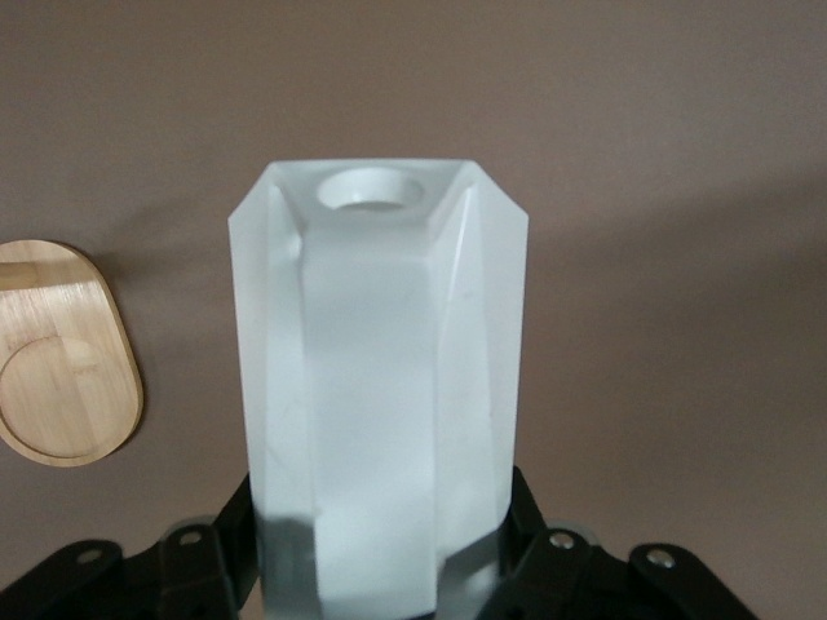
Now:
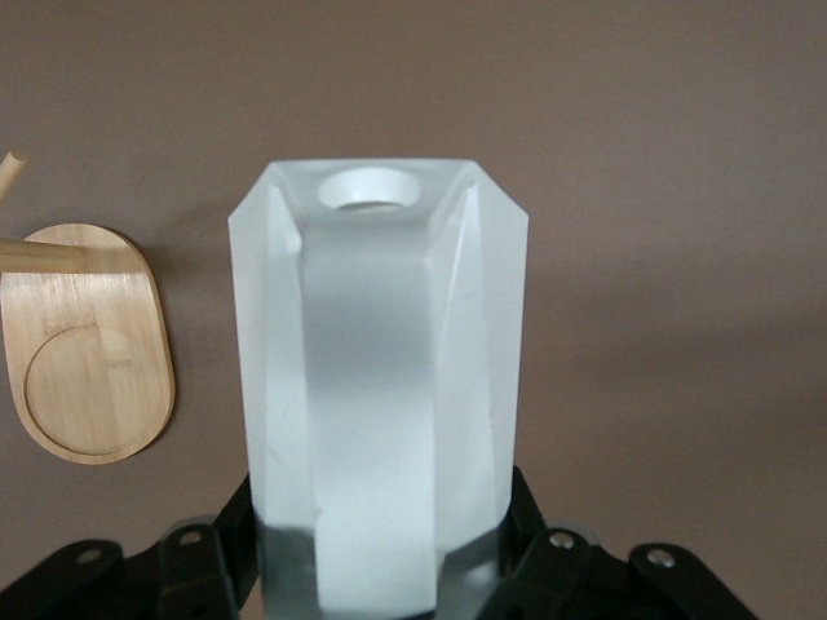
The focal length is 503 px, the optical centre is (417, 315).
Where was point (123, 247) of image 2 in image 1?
[72, 258]
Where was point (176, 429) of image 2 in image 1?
[148, 425]
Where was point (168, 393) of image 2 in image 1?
[136, 393]
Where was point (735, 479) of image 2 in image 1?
[687, 417]
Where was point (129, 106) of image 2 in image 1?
[59, 119]
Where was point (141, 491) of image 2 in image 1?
[123, 486]
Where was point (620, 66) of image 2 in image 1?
[538, 29]
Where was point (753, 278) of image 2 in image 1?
[687, 223]
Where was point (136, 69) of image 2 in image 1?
[60, 81]
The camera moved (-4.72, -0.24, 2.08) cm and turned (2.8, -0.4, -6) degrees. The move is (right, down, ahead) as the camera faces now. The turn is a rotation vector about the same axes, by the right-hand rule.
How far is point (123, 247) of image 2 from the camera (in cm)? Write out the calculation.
Same point in image 1: (72, 258)
Lens distortion: small
Without the rotation = (72, 258) rotated by (-2.8, 0.4, 6) degrees = (86, 248)
Parallax in x = 86 − 123 = -37 px
Pixels from centre = 86 − 417 = -331 px
Depth = (focal length × move right − pixels from centre × move ahead) ÷ parallax = (503 × (-4.72) − (-331) × 2.08) ÷ (-37) = (-2374.16 − (-688.48)) ÷ (-37) = -1685.68 ÷ (-37) = 45.6 cm
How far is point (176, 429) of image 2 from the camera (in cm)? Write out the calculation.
Same point in image 1: (148, 425)
Lens distortion: small
Without the rotation = (148, 425) rotated by (-2.8, 0.4, 6) degrees = (138, 422)
Parallax in x = 138 − 176 = -38 px
Pixels from centre = 138 − 417 = -279 px
Depth = (focal length × move right − pixels from centre × move ahead) ÷ parallax = (503 × (-4.72) − (-279) × 2.08) ÷ (-38) = (-2374.16 − (-580.32)) ÷ (-38) = -1793.84 ÷ (-38) = 47.2 cm
